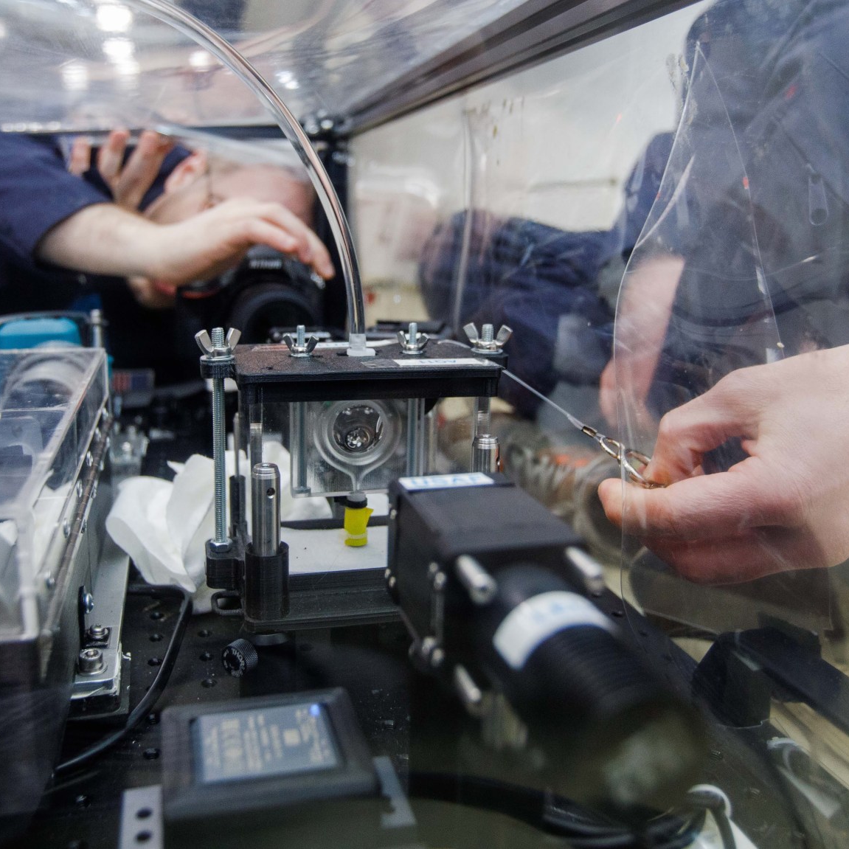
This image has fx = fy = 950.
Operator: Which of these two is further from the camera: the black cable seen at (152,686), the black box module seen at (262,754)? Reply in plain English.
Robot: Probably the black cable.
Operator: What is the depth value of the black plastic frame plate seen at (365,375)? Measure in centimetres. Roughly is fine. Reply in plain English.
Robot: Estimated at 43 cm.
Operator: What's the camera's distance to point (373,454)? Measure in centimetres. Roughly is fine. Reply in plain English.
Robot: 49 cm from the camera.
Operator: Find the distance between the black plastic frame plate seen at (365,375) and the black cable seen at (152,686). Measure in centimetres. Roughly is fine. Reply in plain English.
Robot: approx 17 cm
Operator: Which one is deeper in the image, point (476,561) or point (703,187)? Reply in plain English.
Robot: Point (703,187) is farther.
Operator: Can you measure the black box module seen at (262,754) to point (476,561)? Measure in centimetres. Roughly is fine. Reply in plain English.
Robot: roughly 10 cm
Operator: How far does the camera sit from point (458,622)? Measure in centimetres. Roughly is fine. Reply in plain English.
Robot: Estimated at 31 cm.
